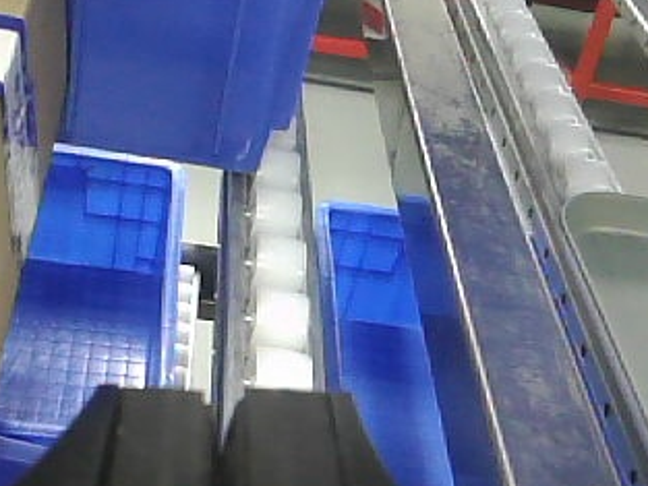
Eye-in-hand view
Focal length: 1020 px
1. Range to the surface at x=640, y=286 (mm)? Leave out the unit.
447
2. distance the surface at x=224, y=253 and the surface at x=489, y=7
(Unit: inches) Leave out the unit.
13
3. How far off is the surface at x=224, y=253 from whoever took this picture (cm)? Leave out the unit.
48
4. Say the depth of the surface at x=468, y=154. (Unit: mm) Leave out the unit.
480
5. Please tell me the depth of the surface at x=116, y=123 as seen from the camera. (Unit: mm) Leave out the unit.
450
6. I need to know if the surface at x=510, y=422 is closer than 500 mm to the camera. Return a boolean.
True
